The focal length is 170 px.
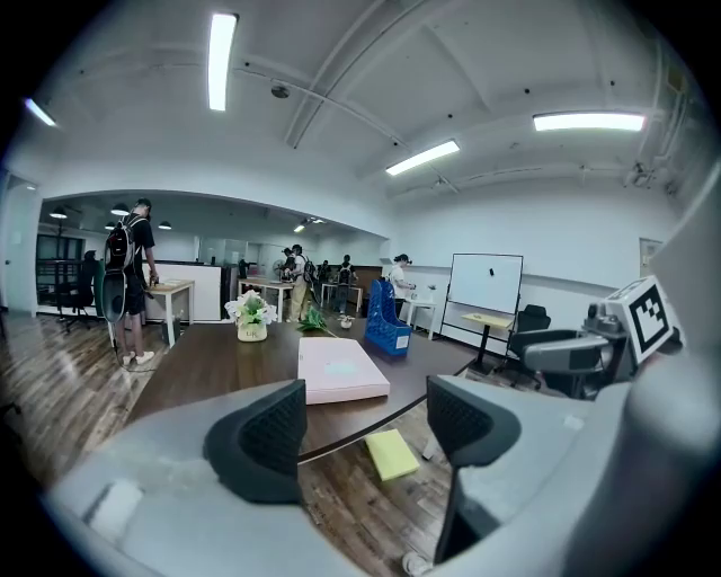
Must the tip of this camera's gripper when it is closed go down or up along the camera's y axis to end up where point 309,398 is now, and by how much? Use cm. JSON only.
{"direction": "down", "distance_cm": 18.6}

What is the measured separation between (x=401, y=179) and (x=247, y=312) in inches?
149.06

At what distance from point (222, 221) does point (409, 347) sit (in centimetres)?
615.3

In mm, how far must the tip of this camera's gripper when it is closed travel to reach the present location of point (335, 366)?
405

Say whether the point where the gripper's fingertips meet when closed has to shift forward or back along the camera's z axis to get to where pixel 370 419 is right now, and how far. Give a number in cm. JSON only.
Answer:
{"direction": "forward", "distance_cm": 22.5}

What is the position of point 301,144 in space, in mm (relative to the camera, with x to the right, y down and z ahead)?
(-1192, -2783, 2434)

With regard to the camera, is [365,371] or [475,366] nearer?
[365,371]

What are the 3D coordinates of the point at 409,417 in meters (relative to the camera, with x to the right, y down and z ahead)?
(0.353, 0.994, 1.184)

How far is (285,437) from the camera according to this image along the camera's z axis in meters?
0.066

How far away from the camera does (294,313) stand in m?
3.027

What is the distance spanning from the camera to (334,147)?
251.5 centimetres

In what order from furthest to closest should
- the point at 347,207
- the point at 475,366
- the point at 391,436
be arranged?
the point at 347,207 → the point at 475,366 → the point at 391,436

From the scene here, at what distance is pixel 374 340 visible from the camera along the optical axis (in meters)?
0.822

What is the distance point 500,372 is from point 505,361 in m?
0.410

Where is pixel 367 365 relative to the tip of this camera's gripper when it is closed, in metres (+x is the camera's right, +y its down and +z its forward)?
(-0.002, 0.166, 0.394)

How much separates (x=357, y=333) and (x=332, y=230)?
528.9 centimetres

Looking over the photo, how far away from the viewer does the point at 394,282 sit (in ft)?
9.475

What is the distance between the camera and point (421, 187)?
3.020m

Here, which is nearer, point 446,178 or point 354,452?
point 354,452

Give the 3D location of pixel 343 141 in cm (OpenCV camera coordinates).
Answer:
(-39.7, -267.6, 235.7)

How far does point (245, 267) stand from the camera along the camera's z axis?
358.7 cm

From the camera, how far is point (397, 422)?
3.716 ft

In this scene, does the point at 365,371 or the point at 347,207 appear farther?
the point at 347,207

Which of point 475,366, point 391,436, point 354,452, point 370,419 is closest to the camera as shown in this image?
point 370,419

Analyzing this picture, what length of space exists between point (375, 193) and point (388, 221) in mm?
735

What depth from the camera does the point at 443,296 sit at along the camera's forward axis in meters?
3.140

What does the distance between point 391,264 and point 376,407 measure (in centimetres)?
399.2
